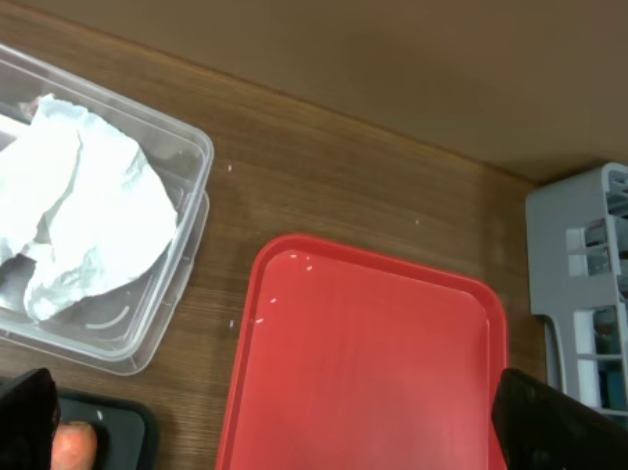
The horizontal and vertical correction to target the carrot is 0.150 m to the left and 0.216 m down.
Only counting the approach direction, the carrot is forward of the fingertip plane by 0.152 m.
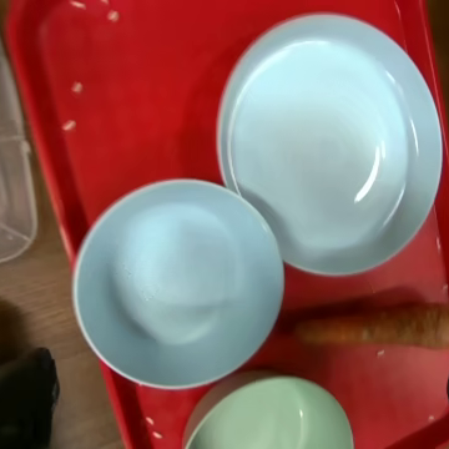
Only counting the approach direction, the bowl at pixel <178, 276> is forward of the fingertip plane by 0.159 m.
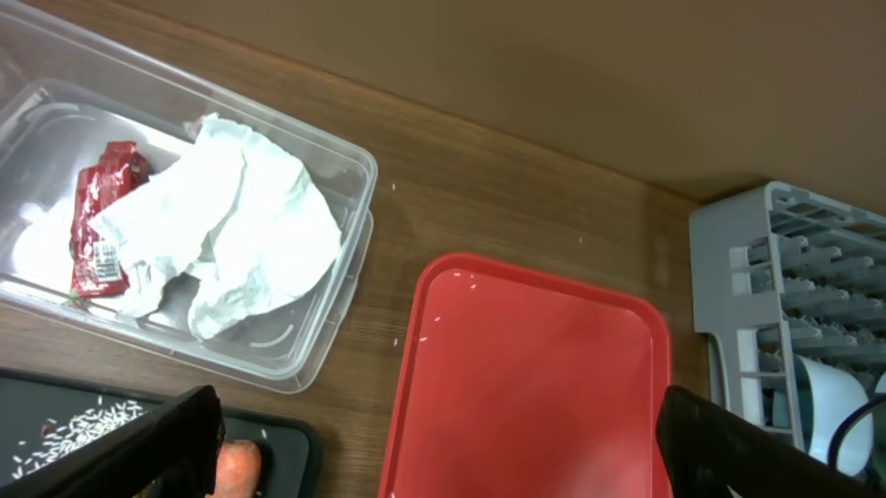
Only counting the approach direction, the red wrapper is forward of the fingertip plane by 0.278 m.
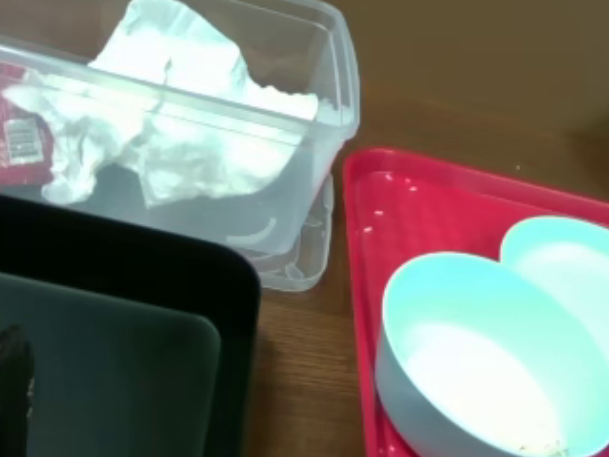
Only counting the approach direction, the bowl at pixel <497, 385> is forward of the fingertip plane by 0.165 m.
